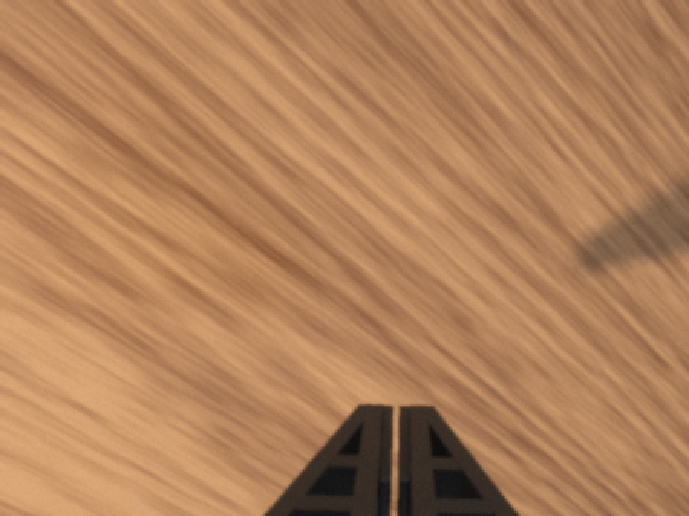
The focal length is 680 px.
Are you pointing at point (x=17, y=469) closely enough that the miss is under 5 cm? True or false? False
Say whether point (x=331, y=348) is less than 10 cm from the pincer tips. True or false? True
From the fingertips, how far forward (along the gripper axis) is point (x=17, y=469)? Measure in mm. 21 mm
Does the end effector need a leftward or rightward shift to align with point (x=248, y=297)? Left
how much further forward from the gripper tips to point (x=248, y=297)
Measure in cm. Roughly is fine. 4 cm
